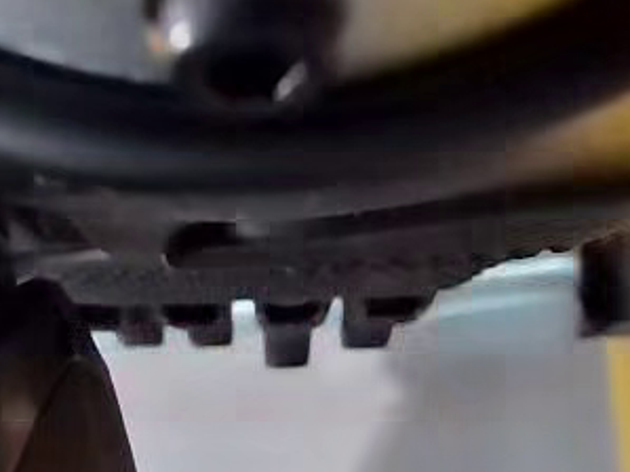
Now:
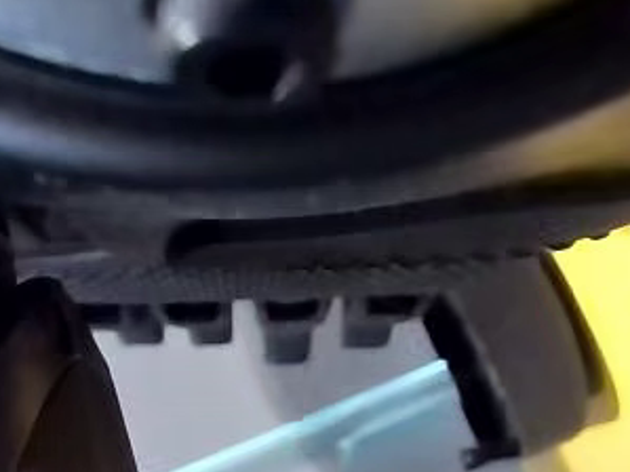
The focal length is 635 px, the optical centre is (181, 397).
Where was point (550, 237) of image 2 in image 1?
on the gripper
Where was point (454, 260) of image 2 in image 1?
on the gripper
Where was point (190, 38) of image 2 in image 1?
moved
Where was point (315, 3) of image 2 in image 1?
on the gripper
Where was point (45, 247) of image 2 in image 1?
on the gripper
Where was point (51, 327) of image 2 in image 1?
on the gripper
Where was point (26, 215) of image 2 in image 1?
on the gripper
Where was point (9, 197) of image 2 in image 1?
on the gripper
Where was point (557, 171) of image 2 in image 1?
on the gripper
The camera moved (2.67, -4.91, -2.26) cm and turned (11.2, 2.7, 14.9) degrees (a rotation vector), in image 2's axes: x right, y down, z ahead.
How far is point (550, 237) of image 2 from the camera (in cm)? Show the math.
In image 1: it moves with the camera, so can't triangulate
Depth ≈ 7.2 cm
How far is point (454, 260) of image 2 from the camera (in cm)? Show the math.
In image 1: it moves with the camera, so can't triangulate
Depth ≈ 7.5 cm
